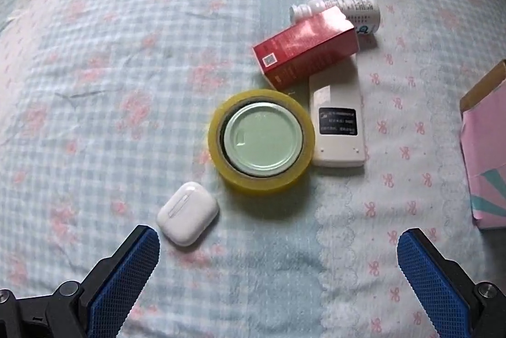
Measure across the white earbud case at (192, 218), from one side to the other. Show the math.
Physical size ≈ 4.4 cm
Edge pixels: (169, 198), (205, 230)
Apparent size = √((205 − 169)² + (230 − 198)²) = 48 px
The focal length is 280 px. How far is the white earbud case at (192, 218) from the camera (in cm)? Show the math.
Distance = focal length × physical size ÷ apparent size = 280 × 4.4 ÷ 48 = 25.7 cm
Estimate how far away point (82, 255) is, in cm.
23.0
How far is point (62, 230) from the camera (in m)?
0.236
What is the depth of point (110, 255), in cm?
23.4
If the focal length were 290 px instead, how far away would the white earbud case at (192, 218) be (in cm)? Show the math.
Distance = focal length × physical size ÷ apparent size = 290 × 4.4 ÷ 48 = 26.6 cm
